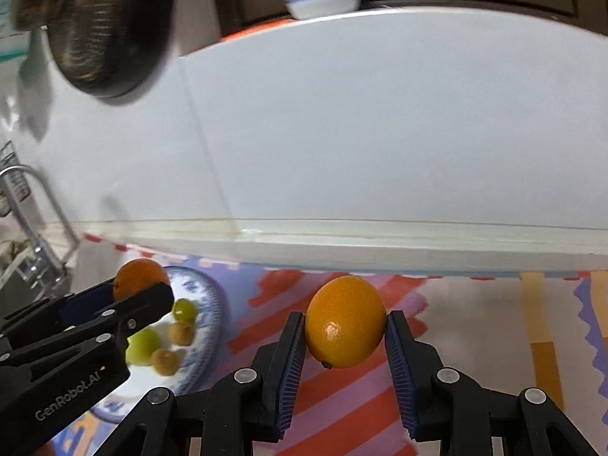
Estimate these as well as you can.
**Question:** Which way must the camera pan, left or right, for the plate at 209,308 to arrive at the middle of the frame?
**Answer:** left

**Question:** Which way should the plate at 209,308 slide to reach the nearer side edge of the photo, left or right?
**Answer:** left

